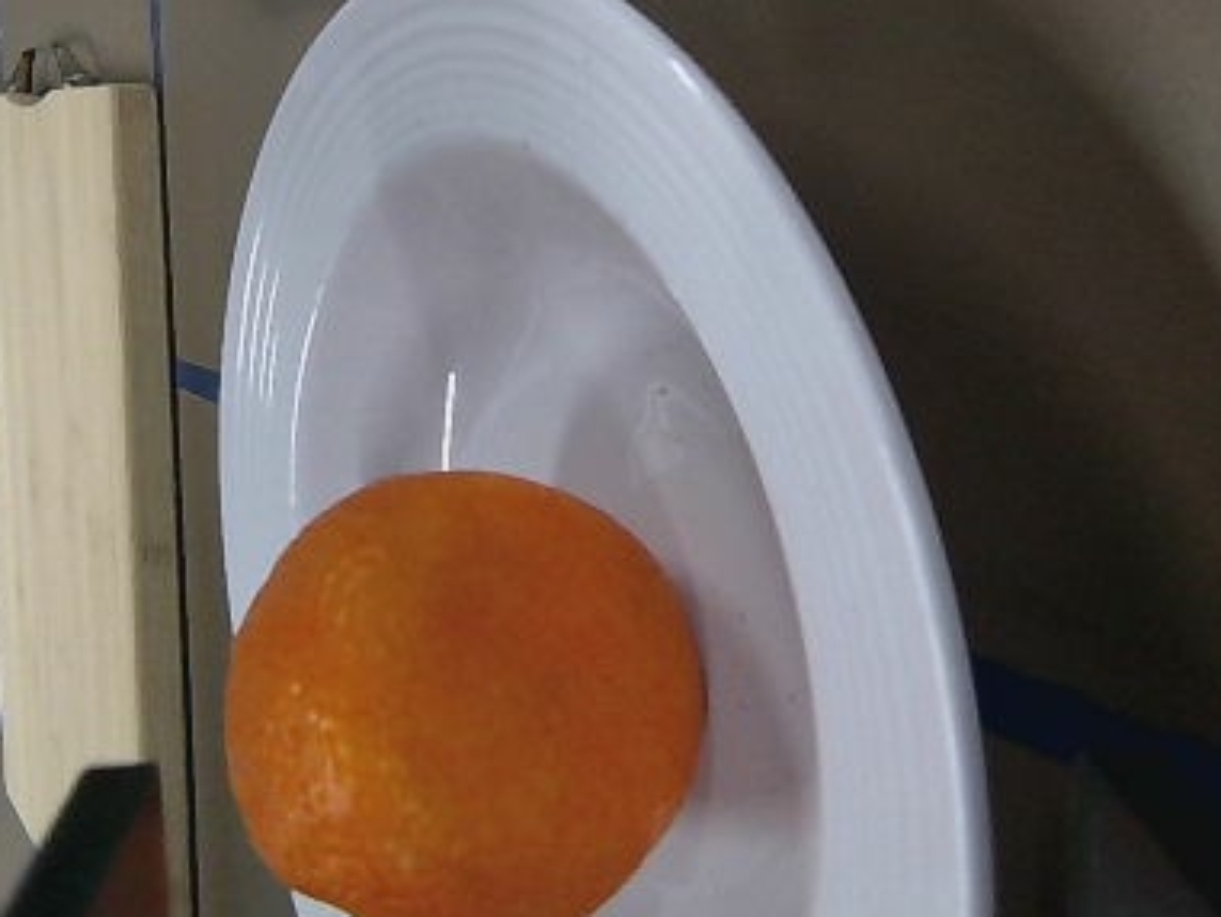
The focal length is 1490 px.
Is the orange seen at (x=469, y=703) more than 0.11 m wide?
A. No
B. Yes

A

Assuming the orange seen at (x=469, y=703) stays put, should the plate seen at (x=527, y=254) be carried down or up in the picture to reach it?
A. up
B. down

B

